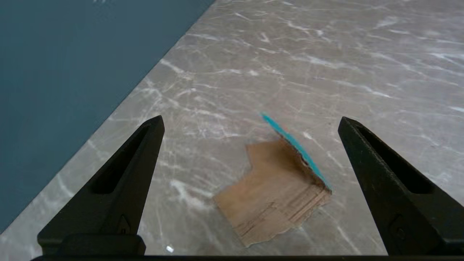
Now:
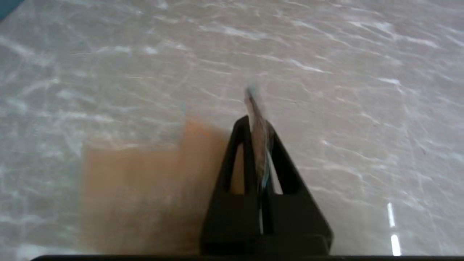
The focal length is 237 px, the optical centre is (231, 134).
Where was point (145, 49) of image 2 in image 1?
[250, 72]
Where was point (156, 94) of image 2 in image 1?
[254, 103]
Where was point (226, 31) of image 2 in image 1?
[311, 60]
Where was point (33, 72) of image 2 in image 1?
[182, 83]
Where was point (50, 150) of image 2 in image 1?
[189, 131]
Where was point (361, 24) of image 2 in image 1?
[444, 56]
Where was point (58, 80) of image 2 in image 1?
[195, 89]
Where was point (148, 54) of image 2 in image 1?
[252, 75]
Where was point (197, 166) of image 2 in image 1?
[275, 154]
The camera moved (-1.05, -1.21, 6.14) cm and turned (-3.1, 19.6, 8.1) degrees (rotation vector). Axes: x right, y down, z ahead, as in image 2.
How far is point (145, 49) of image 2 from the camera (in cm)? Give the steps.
Same point in image 1: (250, 72)
Lens distortion: small
Without the rotation = (250, 72) rotated by (3.1, -19.6, -8.1) degrees = (157, 59)
Shift in x = 157 - 145 = 12 px
Pixels from centre = 157 - 231 = -74 px
Depth = (focal length × move right - pixels from centre × move ahead) / shift = (237 × (-1.05) - (-74) × 6.14) / 12 = (-248.85 - (-454.36)) / 12 = 205.51 / 12 = 17.1 cm
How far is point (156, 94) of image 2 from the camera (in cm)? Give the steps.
Same point in image 1: (254, 103)
Lens distortion: small
Without the rotation = (254, 103) rotated by (3.1, -19.6, -8.1) degrees = (166, 92)
Shift in x = 166 - 156 = 10 px
Pixels from centre = 166 - 231 = -65 px
Depth = (focal length × move right - pixels from centre × move ahead) / shift = (237 × (-1.05) - (-65) × 6.14) / 10 = (-248.85 - (-399.1)) / 10 = 150.25 / 10 = 15.0 cm
